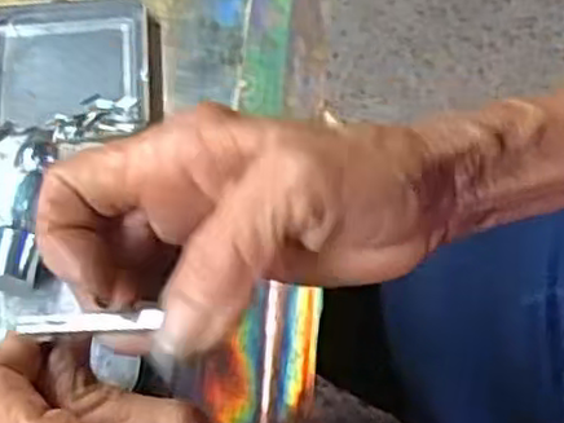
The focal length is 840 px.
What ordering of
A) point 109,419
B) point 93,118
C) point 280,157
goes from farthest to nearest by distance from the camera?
point 93,118 > point 109,419 > point 280,157

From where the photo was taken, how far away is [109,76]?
1.556 feet

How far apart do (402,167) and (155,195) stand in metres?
0.07

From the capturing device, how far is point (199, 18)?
0.50m

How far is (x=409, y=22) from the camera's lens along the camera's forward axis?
1.22 meters

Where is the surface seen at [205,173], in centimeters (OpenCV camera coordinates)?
(-2.1, -1.0, 23.1)

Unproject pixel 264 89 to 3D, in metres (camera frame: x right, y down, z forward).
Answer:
(-0.010, -0.069, 0.477)

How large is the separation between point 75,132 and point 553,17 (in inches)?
36.88

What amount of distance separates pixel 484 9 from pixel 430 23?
0.09m

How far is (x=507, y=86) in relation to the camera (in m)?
1.17

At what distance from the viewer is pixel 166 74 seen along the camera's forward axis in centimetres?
48.1

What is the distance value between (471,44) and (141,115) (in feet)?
2.74

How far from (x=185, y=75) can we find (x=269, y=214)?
0.28 metres

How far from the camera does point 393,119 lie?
3.801 feet

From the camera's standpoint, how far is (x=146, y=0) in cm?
50.4

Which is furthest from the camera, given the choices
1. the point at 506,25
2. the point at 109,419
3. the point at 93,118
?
the point at 506,25

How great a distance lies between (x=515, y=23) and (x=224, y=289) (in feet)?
3.58

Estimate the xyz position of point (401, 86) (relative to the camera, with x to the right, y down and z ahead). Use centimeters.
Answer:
(16.7, -17.5, 116.8)

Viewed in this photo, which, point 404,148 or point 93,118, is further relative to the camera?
point 93,118

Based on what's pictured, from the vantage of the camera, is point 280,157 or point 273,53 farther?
point 273,53

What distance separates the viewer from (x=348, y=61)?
118.7 cm

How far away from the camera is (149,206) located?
0.24 metres
